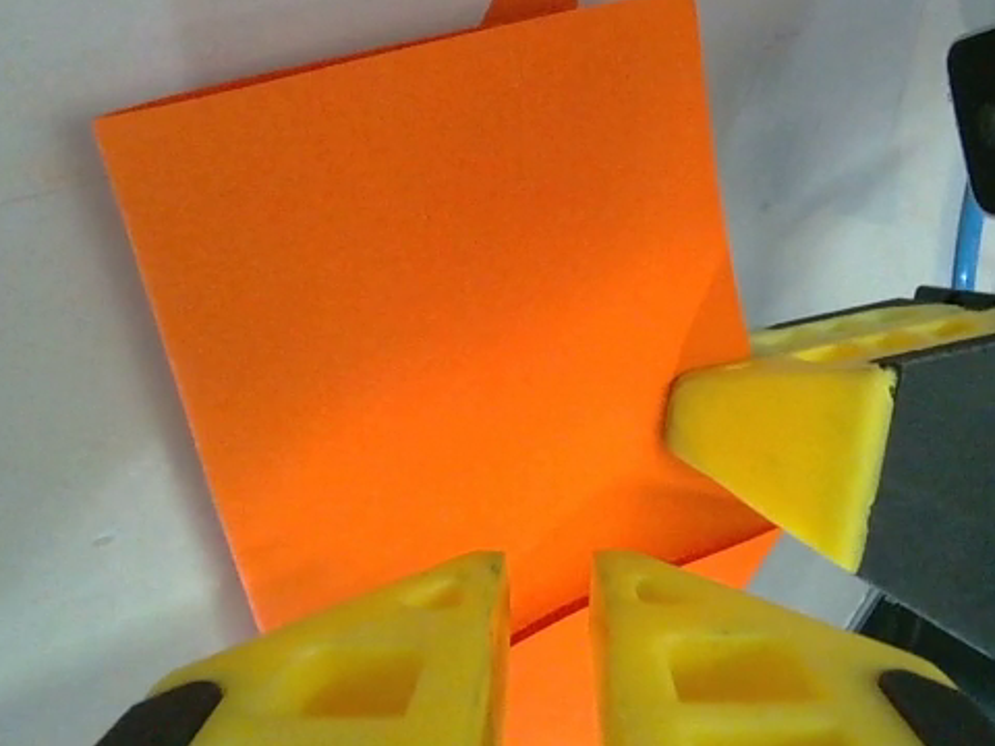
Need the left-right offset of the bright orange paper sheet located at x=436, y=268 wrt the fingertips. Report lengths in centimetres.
1.6 cm to the left
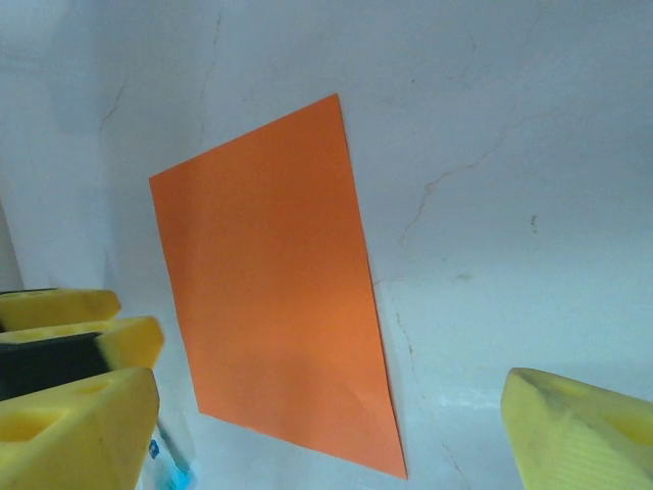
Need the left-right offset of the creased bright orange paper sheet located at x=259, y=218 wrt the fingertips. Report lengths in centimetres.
4.2 cm to the left
